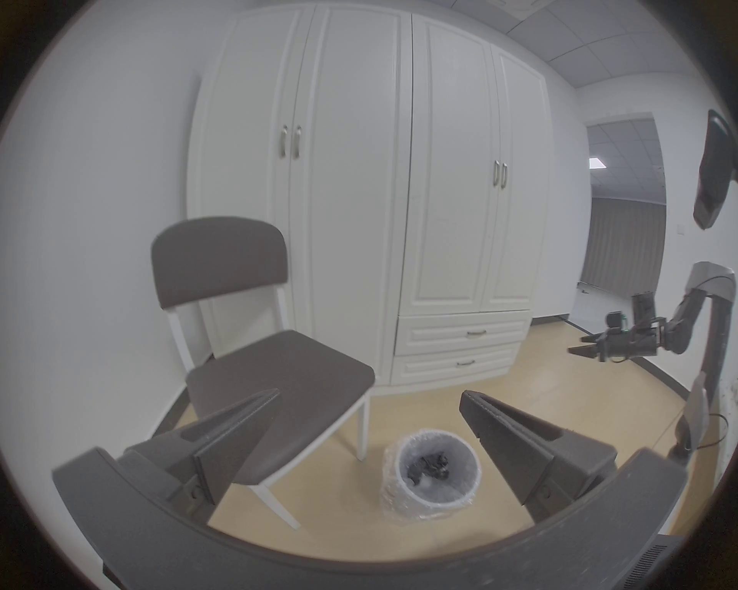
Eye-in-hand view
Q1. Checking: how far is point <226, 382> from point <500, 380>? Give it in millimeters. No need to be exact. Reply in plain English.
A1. About 1330 mm, straight-line.

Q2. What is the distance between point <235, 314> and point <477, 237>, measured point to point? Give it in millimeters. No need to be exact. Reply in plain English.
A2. Straight line: 1002 mm.

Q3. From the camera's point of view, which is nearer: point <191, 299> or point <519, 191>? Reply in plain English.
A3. Looks like point <191, 299>.

